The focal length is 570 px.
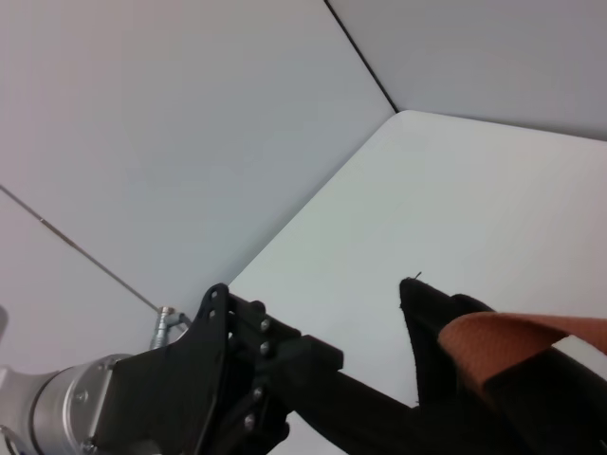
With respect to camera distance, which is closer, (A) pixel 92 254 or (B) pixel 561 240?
(B) pixel 561 240

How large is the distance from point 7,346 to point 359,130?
0.524m

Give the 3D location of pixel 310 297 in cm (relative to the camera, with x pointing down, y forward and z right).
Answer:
(7.5, 62.9, 0.1)

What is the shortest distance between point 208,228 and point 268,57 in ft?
0.756

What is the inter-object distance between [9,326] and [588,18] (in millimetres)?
658

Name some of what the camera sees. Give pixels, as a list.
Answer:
- orange strap (503, 341)

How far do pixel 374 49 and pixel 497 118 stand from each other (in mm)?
190

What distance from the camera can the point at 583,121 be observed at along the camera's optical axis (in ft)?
1.869

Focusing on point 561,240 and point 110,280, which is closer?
point 561,240

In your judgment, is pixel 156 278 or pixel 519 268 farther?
pixel 156 278

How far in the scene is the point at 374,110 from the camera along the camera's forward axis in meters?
0.824

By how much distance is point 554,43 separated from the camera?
1.703 ft

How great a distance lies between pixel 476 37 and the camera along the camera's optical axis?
23.25 inches

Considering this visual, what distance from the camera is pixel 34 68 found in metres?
0.594

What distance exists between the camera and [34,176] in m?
0.623

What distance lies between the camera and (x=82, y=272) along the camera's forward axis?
679 millimetres

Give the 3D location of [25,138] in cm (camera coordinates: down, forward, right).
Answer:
(-9.5, 60.9, -29.9)

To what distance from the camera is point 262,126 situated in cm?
74.2
